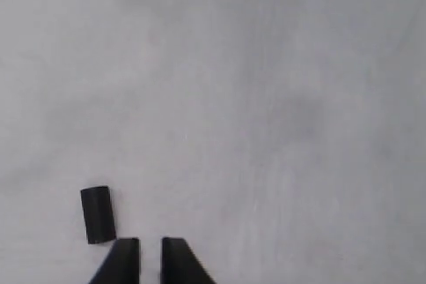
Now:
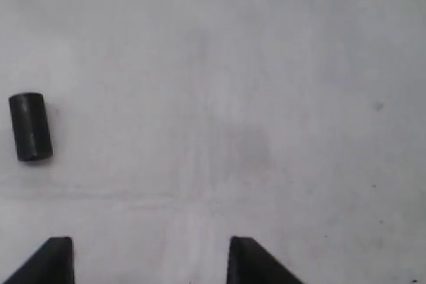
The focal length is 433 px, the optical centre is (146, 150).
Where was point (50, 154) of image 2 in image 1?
[114, 237]
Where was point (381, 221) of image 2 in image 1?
out of view
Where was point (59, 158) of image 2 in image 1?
[122, 238]
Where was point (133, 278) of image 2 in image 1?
out of view
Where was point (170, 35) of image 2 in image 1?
[221, 121]
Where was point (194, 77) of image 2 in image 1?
[244, 159]
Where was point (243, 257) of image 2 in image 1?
on the gripper
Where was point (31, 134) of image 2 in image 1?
[98, 223]
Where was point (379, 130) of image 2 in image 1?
out of view
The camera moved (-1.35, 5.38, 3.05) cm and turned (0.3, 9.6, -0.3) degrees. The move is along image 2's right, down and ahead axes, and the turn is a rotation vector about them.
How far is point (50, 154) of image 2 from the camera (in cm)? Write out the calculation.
Same point in image 1: (114, 237)
Lens distortion: small
With the camera's turn undone = (114, 237) rotated by (-0.3, -9.6, 0.3) degrees = (39, 241)
Shift in y = 241 − 154 = 87 px
Pixels from centre = 241 − 150 = 91 px
Depth = (focal length × move down − pixels from centre × move ahead) ÷ shift = (433 × 5.38 − 91 × 3.05) ÷ 87 = (2329.54 − 277.55) ÷ 87 = 2051.99 ÷ 87 = 23.6 cm
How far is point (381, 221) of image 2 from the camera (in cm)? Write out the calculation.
Same point in image 1: out of view, so can't triangulate
Depth ≈ 28.6 cm
